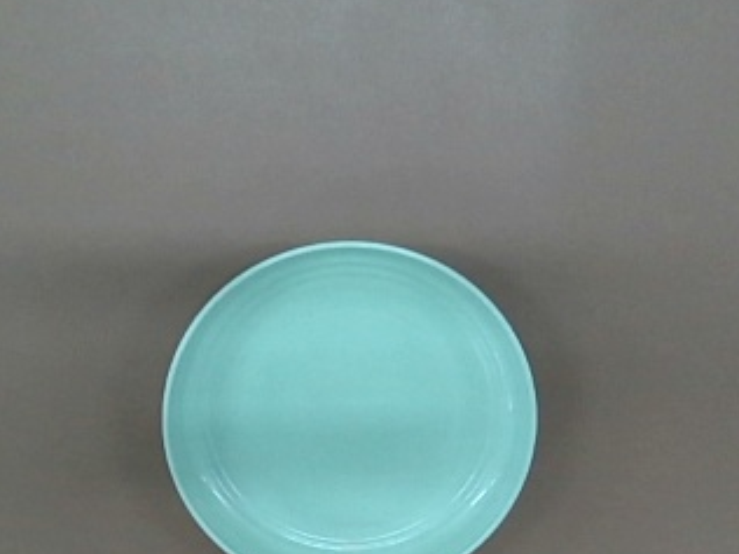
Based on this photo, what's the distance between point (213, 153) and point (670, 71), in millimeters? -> 237 millimetres
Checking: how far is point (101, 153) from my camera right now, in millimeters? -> 470 millimetres
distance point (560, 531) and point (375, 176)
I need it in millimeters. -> 230 millimetres
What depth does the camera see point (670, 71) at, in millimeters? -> 475 millimetres
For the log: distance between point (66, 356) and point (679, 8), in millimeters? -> 367 millimetres
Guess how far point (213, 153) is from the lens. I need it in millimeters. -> 472 millimetres
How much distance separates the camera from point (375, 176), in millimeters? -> 479 millimetres
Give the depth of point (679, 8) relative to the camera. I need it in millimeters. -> 470 millimetres
